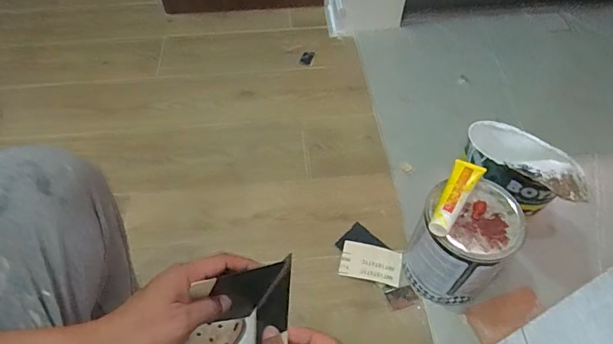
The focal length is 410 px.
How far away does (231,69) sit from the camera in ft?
4.219

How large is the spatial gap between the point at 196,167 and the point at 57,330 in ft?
2.313

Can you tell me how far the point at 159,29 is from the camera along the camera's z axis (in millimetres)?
1342

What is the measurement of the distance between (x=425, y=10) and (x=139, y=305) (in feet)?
4.190

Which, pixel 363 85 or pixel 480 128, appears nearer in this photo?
pixel 480 128

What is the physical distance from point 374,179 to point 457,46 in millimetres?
625

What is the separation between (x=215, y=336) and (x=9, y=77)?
3.691 feet

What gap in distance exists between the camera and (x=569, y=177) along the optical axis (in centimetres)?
68.7

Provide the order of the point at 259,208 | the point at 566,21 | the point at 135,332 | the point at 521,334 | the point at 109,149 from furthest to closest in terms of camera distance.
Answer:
1. the point at 566,21
2. the point at 109,149
3. the point at 259,208
4. the point at 521,334
5. the point at 135,332

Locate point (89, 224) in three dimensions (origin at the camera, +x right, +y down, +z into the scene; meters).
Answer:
(-0.223, 0.054, 0.419)

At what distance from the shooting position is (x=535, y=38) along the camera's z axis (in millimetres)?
1299

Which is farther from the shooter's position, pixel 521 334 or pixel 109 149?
pixel 109 149

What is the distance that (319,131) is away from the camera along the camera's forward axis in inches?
43.21

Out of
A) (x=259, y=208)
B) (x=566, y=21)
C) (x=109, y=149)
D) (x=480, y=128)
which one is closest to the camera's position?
(x=480, y=128)

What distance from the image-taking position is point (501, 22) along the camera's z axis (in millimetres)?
1301

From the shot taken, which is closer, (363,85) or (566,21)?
(363,85)

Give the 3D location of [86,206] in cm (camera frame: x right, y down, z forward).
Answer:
(-22.4, 3.6, 41.5)

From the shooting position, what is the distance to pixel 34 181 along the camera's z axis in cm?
38.8

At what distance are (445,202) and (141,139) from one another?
0.792m

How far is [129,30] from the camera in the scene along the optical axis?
54.24 inches

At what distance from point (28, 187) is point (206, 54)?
3.475ft

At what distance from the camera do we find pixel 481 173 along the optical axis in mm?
714

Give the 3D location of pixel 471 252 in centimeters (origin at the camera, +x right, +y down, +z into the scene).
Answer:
(26.0, 12.7, 64.3)
